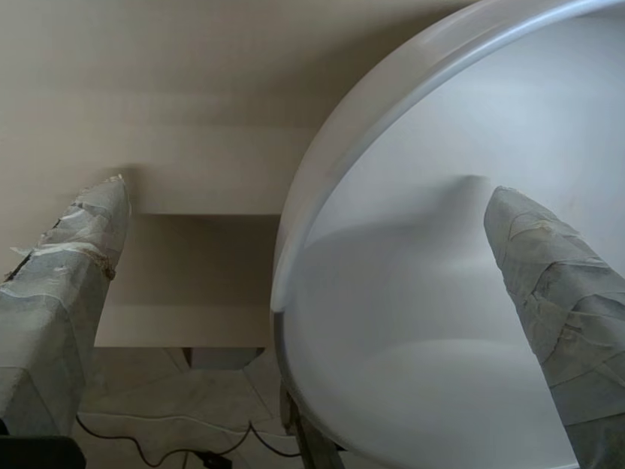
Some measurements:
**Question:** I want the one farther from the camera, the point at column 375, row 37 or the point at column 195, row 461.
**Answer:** The point at column 195, row 461.

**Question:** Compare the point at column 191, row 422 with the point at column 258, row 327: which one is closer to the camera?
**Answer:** The point at column 258, row 327.

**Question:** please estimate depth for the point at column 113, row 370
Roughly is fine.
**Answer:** ~1438 millimetres.

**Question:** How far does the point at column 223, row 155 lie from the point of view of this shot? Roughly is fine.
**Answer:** ~152 millimetres.

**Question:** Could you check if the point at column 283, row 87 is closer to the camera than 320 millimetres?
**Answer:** Yes.

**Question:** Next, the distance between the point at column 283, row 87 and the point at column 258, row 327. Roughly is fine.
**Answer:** ~90 millimetres.

